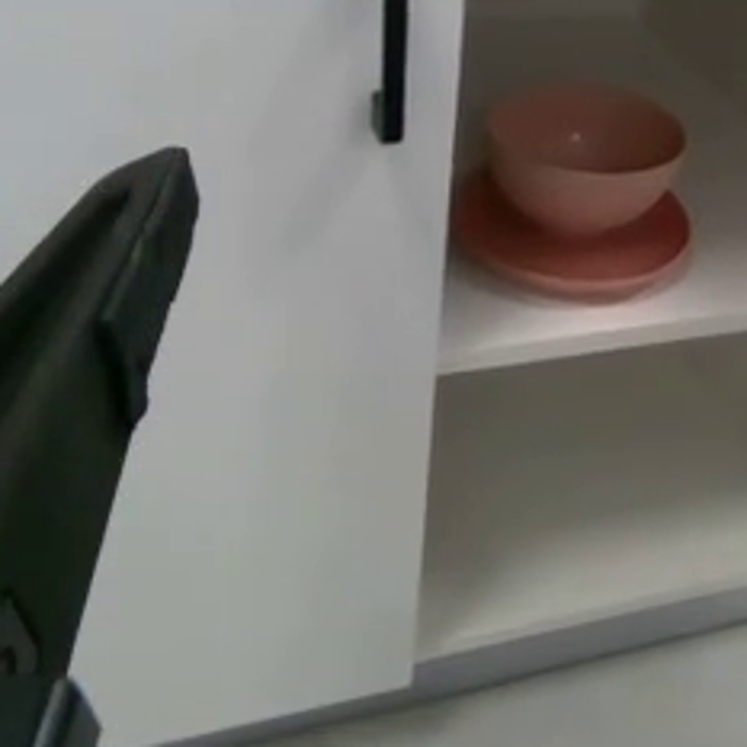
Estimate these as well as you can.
The width across the pink bowl at (581, 187) works out to 5.4 inches.
The depth of the pink bowl at (581, 187) is 27.5 inches.
